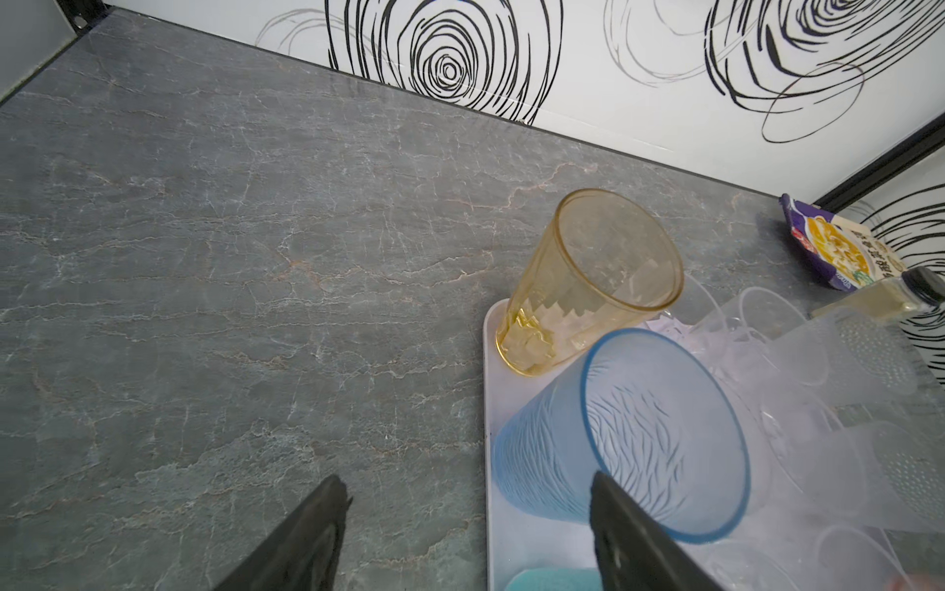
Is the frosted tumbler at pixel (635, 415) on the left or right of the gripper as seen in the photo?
right
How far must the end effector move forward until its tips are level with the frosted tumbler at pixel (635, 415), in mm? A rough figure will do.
approximately 88 millimeters
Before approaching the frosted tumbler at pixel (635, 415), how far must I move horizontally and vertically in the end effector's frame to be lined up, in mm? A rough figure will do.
right 103 millimeters / down 61 millimeters
